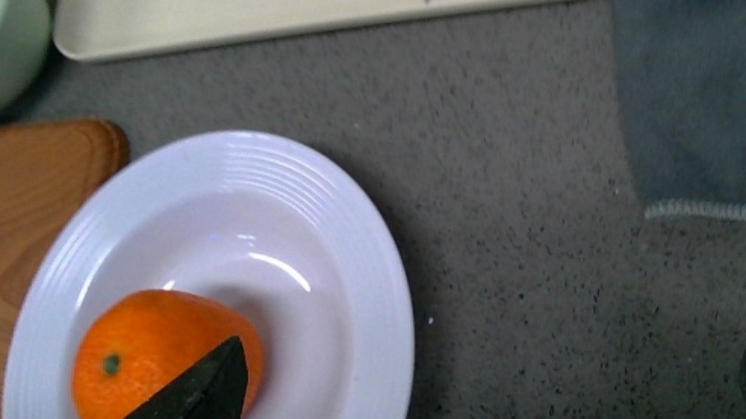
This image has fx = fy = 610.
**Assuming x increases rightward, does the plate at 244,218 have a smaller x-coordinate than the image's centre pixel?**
yes

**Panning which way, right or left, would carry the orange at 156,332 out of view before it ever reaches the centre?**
right

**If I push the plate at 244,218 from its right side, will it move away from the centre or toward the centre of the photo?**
away from the centre

